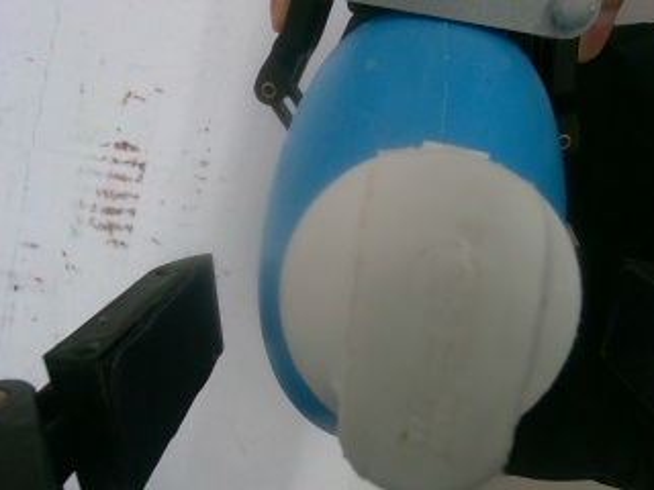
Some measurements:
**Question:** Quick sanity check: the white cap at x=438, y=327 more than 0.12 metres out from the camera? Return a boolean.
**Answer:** false

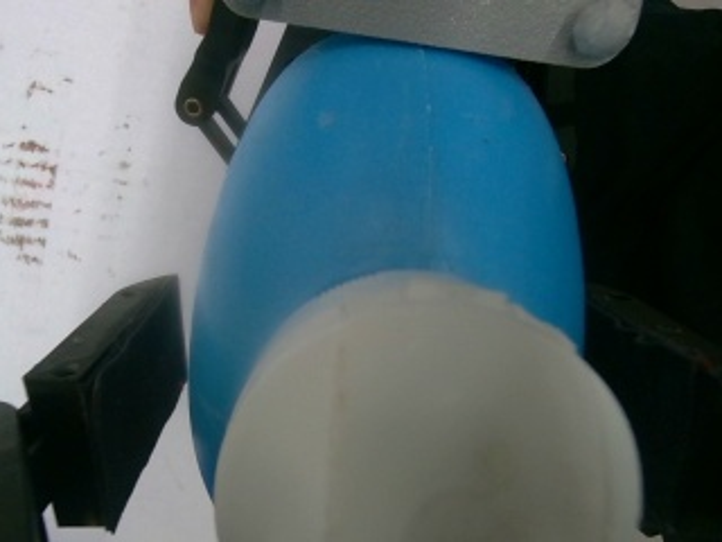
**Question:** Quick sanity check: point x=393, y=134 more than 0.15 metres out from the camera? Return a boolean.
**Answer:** false

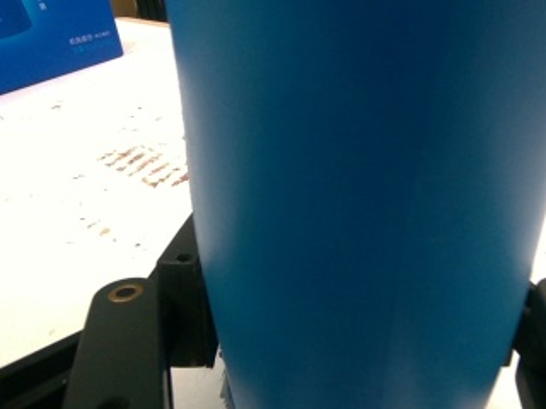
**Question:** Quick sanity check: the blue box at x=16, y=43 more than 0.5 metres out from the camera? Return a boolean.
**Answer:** false

